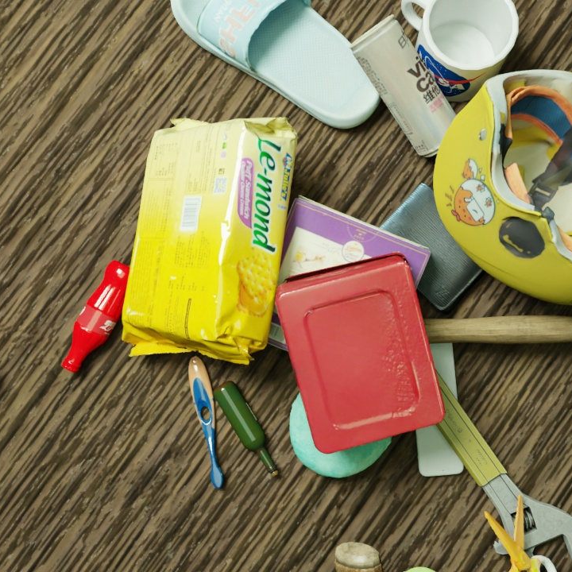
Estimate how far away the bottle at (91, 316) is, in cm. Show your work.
Opposite edges: (128, 266), (68, 371)
True size ≈ 12.2 cm
Size in the image = √((128 − 68)² + (371 − 266)²) = 121 px
Focal length ≈ 730 px
Distance = focal length × true size / size in the image = 730 × 12.2 / 121 = 73.6 cm
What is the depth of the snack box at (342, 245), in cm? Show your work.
Opposite edges: (340, 211), (283, 349)
True size ≈ 14.8 cm
Size in the image = √((340 − 283)² + (349 − 211)²) = 149 px
Distance = focal length × true size / size in the image = 730 × 14.8 / 149 = 72.5 cm
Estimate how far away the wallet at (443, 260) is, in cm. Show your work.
Opposite edges: (402, 203), (460, 296)
True size ≈ 11.3 cm
Size in the image = √((460 − 402)² + (296 − 203)²) = 110 px
Distance = focal length × true size / size in the image = 730 × 11.3 / 110 = 75.0 cm
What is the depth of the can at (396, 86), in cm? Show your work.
Opposite edges: (364, 34), (438, 149)
True size ≈ 13.7 cm
Size in the image = √((438 − 364)² + (149 − 34)²) = 137 px
Distance = focal length × true size / size in the image = 730 × 13.7 / 137 = 73.0 cm
